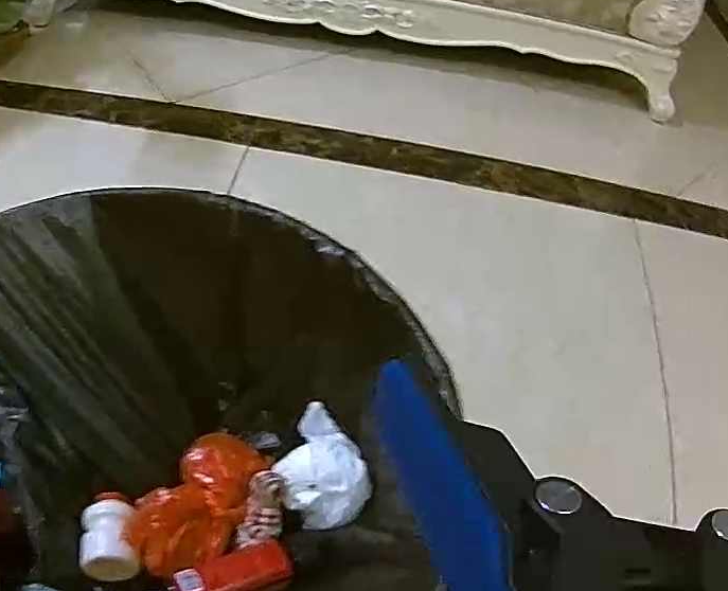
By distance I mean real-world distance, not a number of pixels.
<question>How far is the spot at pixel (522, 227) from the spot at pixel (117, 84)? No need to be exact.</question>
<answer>About 89 centimetres</answer>
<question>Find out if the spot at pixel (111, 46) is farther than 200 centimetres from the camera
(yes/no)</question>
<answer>No</answer>
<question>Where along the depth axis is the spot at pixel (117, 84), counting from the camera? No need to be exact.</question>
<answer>About 129 centimetres</answer>
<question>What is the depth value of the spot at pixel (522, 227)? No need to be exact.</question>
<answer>About 117 centimetres</answer>
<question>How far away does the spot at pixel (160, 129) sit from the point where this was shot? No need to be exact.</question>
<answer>About 121 centimetres</answer>
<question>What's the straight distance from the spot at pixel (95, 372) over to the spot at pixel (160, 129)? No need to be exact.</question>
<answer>About 102 centimetres</answer>
